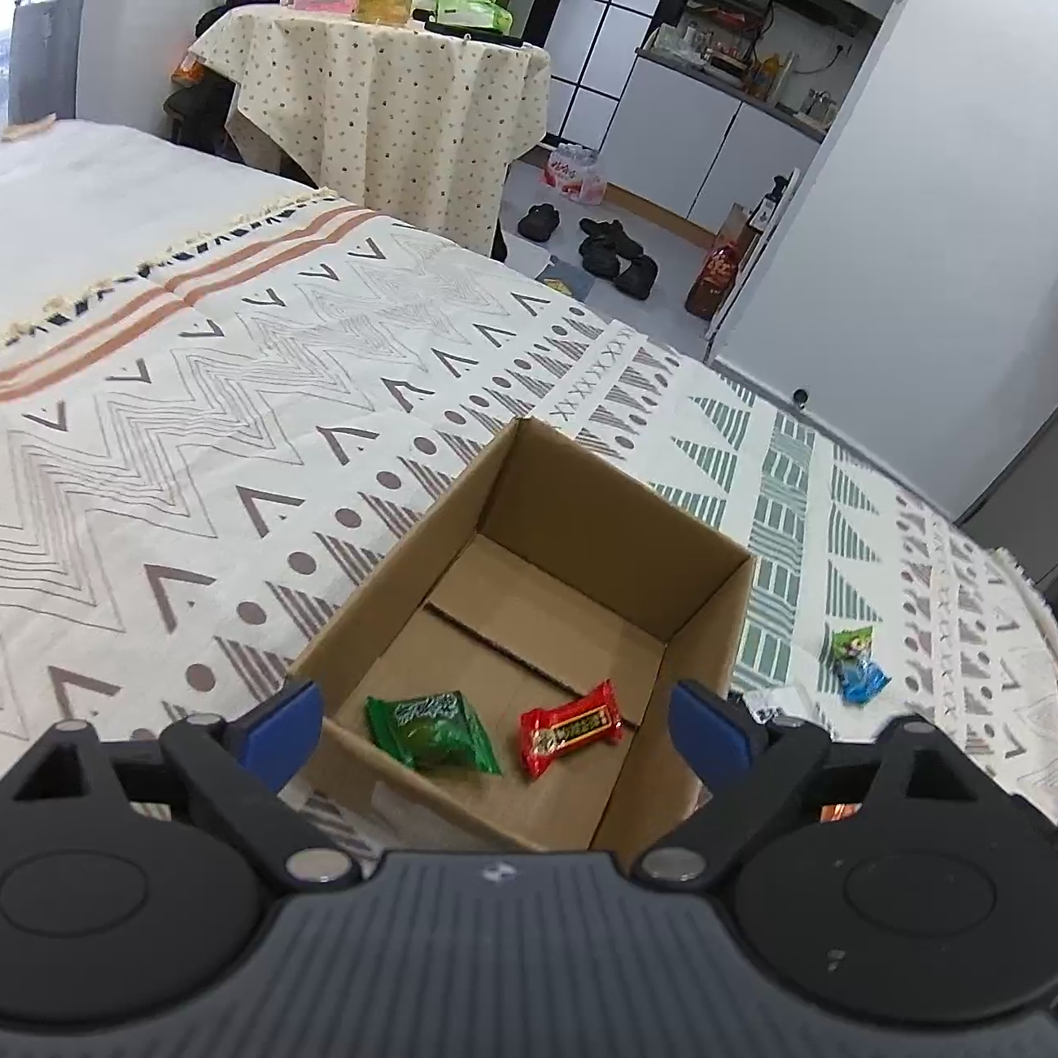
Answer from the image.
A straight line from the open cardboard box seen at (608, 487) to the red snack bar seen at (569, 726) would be 12.7 cm long.
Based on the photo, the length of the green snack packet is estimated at 5.4 cm.
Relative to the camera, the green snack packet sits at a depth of 25.5 cm.
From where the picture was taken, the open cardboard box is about 32.2 cm away.
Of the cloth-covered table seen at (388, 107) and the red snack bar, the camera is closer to the red snack bar.
